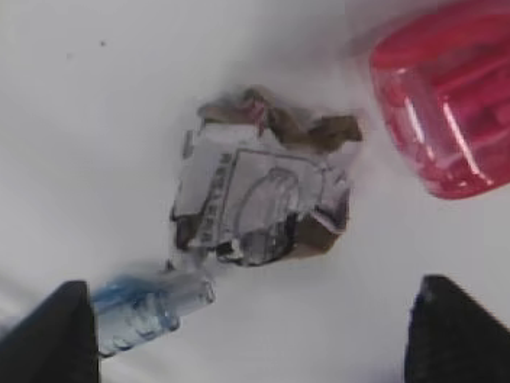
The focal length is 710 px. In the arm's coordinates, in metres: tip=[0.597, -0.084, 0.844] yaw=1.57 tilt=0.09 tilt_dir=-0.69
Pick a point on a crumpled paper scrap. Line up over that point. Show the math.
Crumpled paper scrap: pixel (255, 195)
Spot straight below the gripper: (251, 226)
Gap right in the picture ≈ 0.001 m
Gap up in the picture ≈ 0.005 m
Picture right, in the arm's axes = (cos(yaw), sin(yaw)) = (cos(1.57), sin(1.57)) = (0.001, 1.000)
Picture up, in the arm's axes = (-sin(yaw), cos(yaw)) = (-1.000, 0.001)
Move = gap right · picture right + gap up · picture up = 0.001 · (0.001, 1.000) + 0.005 · (-1.000, 0.001) = (-0.005, 0.001) m
New position = tip + move = (0.597, -0.084) + (-0.005, 0.001) = (0.592, -0.083) m
Distance to move = √((-0.005)² + 0.001²) = 0.005 m
Lined up already (within 0.02 m)? 0.005 < 0.02, so yes
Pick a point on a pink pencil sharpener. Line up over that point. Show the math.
Pink pencil sharpener: pixel (484, 95)
Spot straight below the gripper: (251, 226)
Gap right in the picture ≈ 0.046 m
Gap up in the picture ≈ 0.022 m
Picture right, in the arm's axes = (cos(yaw), sin(yaw)) = (cos(1.57), sin(1.57)) = (0.001, 1.000)
Picture up, in the arm's axes = (-sin(yaw), cos(yaw)) = (-1.000, 0.001)
Move = gap right · picture right + gap up · picture up = 0.046 · (0.001, 1.000) + 0.022 · (-1.000, 0.001) = (-0.022, 0.046) m
New position = tip + move = (0.597, -0.084) + (-0.022, 0.046) = (0.575, -0.038) m
Distance to move = √((-0.022)² + 0.046²) = 0.051 m
Lined up already (within 0.02 m)? 0.051 ≥ 0.02, so no
